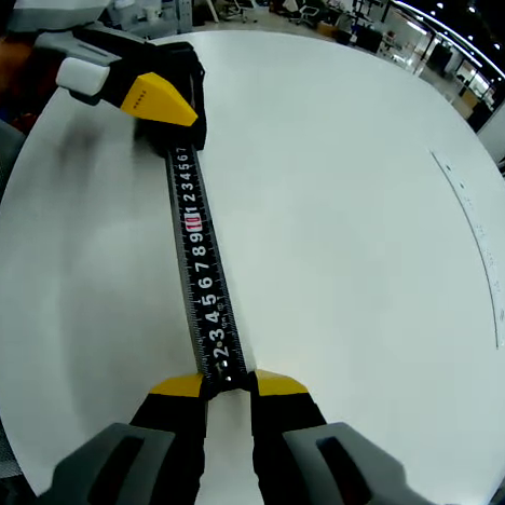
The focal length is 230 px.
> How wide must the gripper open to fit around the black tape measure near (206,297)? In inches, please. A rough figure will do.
It measures about 1 in.
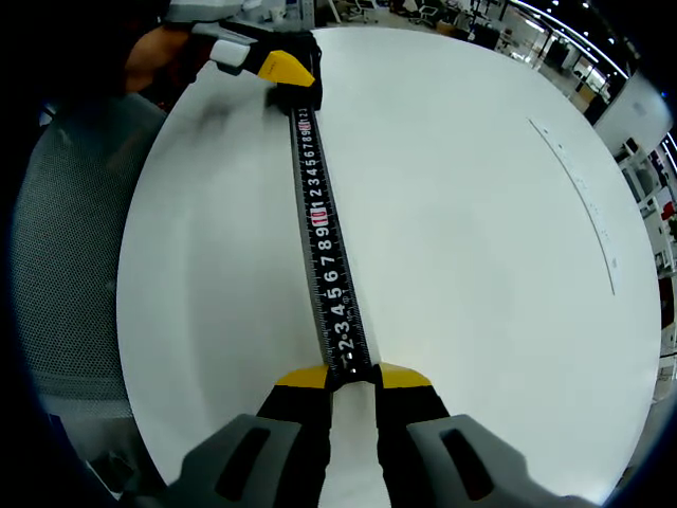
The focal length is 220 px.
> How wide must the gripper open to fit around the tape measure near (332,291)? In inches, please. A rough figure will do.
It measures about 1 in.
